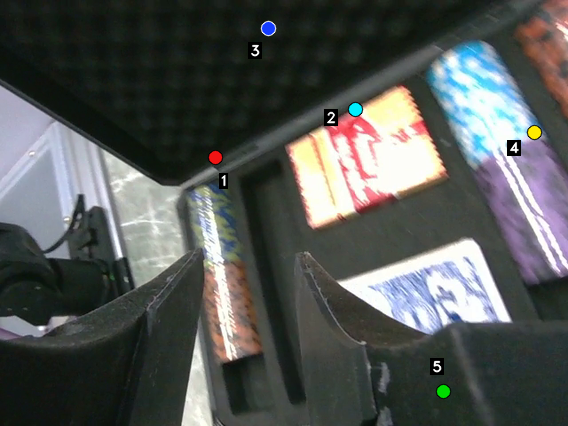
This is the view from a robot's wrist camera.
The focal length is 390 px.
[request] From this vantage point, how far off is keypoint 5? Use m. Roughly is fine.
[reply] about 0.03 meters
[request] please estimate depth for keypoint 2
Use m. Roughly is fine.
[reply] about 0.27 meters
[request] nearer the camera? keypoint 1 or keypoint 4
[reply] keypoint 4
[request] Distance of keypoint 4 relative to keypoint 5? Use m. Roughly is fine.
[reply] about 0.22 meters
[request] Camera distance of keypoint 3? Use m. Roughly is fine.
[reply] about 0.28 meters
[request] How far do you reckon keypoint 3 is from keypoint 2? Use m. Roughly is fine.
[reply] about 0.09 meters
